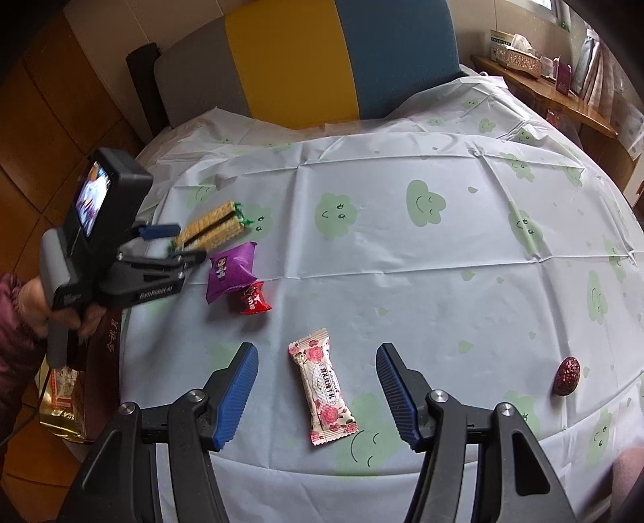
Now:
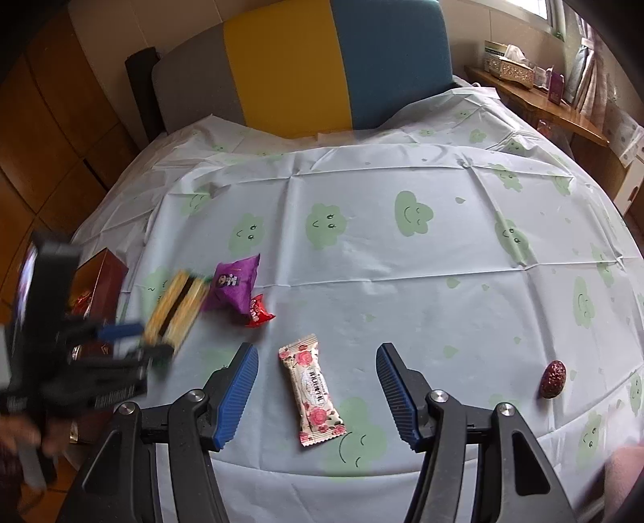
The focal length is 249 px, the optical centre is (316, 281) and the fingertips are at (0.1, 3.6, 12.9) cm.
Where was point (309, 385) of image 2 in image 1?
[320, 382]
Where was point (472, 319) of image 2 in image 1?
[487, 313]
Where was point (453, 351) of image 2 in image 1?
[468, 346]
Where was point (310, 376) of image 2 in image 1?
[321, 373]
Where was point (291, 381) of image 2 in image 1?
[302, 378]
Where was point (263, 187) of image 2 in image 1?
[270, 177]
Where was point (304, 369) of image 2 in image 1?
[315, 365]
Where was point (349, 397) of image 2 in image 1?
[362, 394]
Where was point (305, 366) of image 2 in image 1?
[316, 362]
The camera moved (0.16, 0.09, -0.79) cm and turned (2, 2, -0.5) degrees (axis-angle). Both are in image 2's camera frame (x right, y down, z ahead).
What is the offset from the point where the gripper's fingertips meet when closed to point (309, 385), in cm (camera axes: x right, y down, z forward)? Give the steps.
Match in image 1: (320, 382)
Lens distortion: small
Without the rotation = (320, 382) rotated by (-2, -2, 0.5) degrees = (310, 392)
Shift in y = 392 - 385 = 7 px, too small to triangulate
Depth by eye: about 17.1 cm
Right of the camera: about -0.5 cm
Down from the camera: about 7.6 cm
Offset = (right, down, depth) - fingertips = (-0.5, 7.6, 17.1) - (0.1, 3.6, 12.9) = (-0.6, 4.0, 4.2) cm
Between the fingers? no
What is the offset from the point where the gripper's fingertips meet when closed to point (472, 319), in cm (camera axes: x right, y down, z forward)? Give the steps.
Match in image 1: (487, 313)
Lens distortion: too large to triangulate
Depth by eye: about 18.2 cm
Right of the camera: about 13.5 cm
Down from the camera: about 3.3 cm
Offset = (right, down, depth) - fingertips = (13.5, 3.3, 18.2) - (0.1, 3.6, 12.9) = (13.4, -0.3, 5.3) cm
Between the fingers? no
